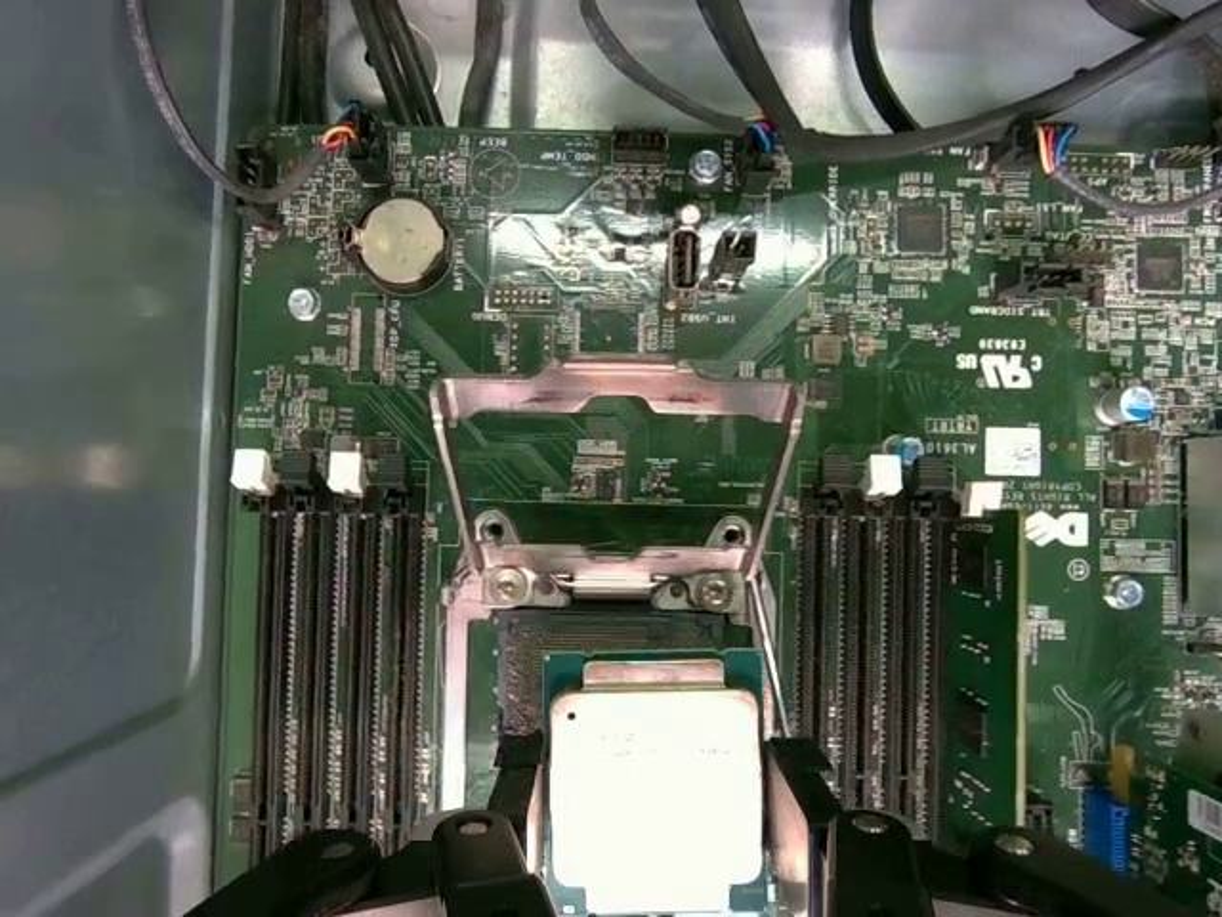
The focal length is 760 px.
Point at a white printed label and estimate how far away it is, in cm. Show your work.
Position in the image: (1012, 447)
Opposite edges: (986, 452), (1041, 452)
Apparent size = 1041 - 986 = 55 px
Actual size ≈ 1.3 cm
Depth = focal length * actual size / apparent size = 760 * 1.3 / 55 = 18.0 cm
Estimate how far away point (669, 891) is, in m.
0.145
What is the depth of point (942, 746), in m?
0.170
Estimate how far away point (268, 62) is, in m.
0.190
